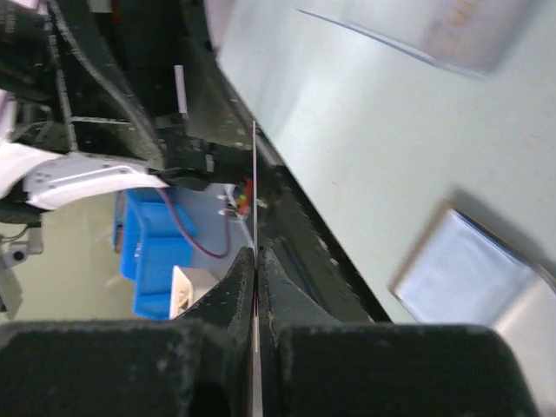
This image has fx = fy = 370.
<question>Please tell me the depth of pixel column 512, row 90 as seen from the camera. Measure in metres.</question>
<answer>About 0.271 m</answer>
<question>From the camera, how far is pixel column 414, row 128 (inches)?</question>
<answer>About 13.3 in</answer>
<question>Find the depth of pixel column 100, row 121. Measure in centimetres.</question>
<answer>About 22.1 cm</answer>
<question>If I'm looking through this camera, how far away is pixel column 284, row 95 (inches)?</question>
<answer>About 20.2 in</answer>
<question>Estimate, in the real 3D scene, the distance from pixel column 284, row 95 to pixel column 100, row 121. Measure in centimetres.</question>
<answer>About 33.0 cm</answer>
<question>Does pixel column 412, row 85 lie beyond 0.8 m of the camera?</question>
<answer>No</answer>
